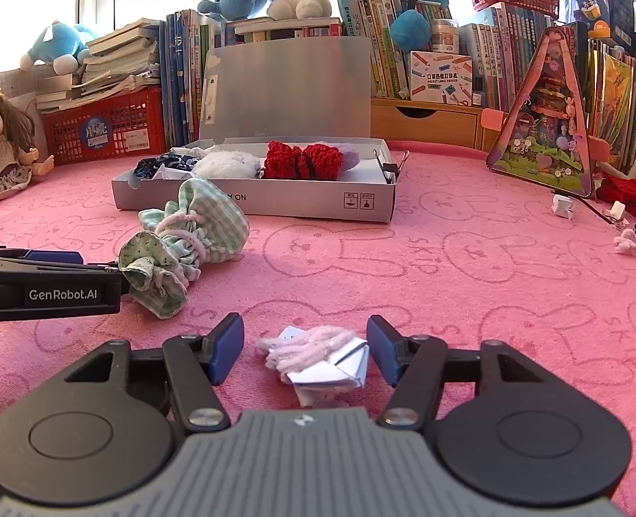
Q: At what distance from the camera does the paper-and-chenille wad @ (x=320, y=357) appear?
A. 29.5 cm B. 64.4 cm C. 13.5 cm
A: C
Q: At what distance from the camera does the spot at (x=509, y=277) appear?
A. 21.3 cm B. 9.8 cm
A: A
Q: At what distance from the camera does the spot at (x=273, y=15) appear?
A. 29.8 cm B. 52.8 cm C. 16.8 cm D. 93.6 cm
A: B
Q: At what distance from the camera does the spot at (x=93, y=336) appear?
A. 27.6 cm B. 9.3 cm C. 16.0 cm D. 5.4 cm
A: C
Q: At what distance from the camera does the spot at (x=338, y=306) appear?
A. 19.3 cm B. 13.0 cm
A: A
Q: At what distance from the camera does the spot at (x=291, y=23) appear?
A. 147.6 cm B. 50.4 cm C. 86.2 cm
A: B
